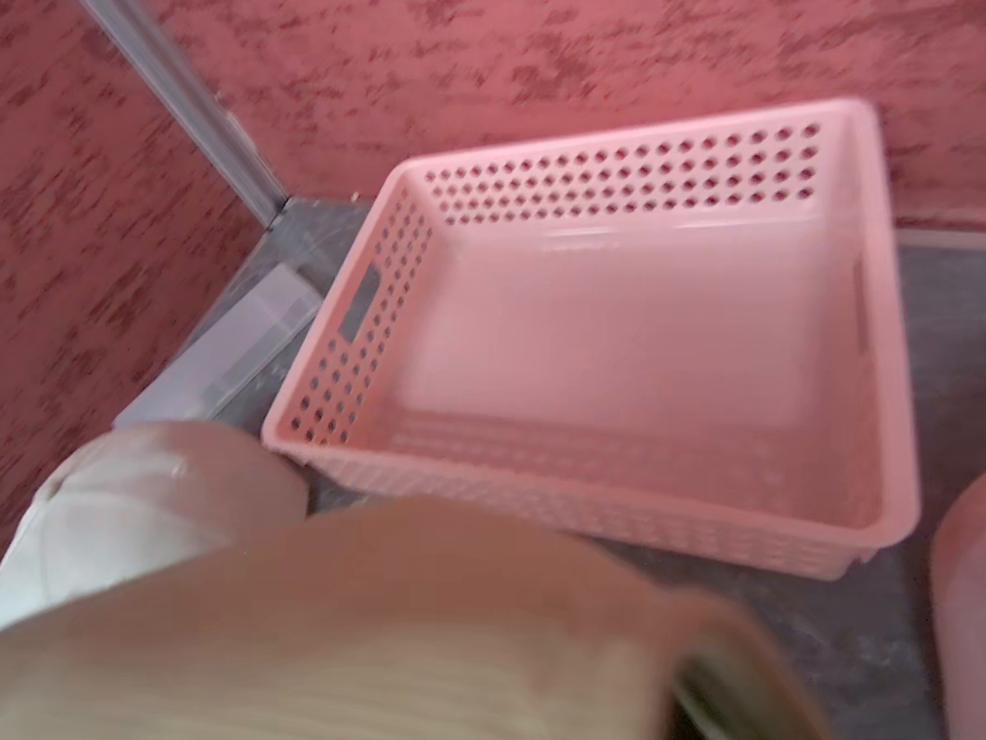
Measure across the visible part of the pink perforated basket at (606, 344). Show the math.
True size ≈ 34.4 cm
Edge pixels: (276, 401), (902, 332)
Size in the image = √((902 − 276)² + (401 − 332)²) = 630 px
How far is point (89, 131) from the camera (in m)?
0.56
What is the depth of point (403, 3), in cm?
42.1
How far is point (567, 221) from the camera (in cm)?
45.6
